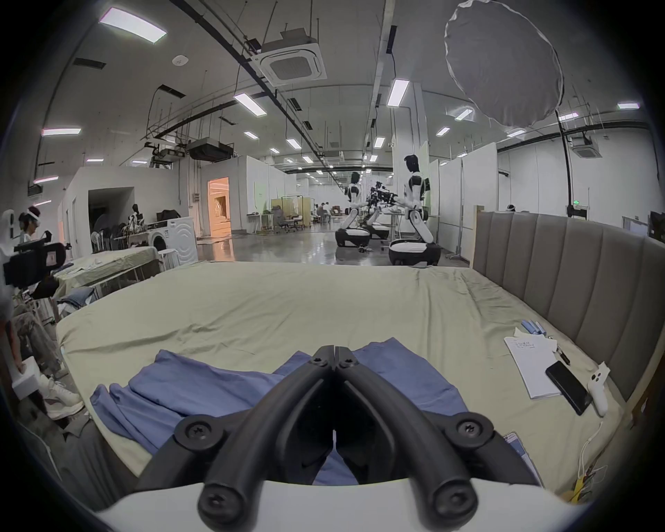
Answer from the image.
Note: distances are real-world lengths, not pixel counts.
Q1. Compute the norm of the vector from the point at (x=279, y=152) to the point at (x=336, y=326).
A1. 927.0 centimeters

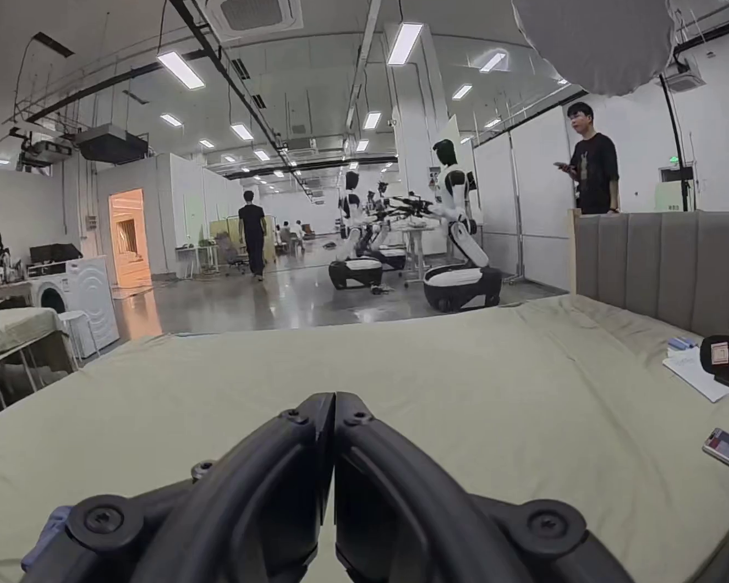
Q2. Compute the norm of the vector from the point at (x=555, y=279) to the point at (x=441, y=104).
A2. 481.9 centimeters

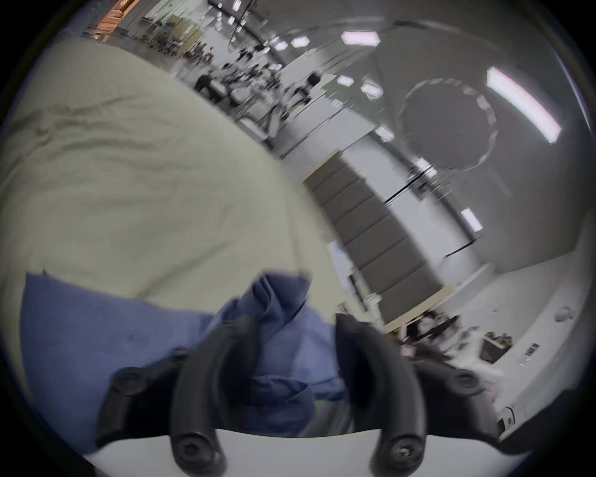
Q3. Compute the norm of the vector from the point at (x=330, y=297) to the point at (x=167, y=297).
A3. 38.8 centimeters

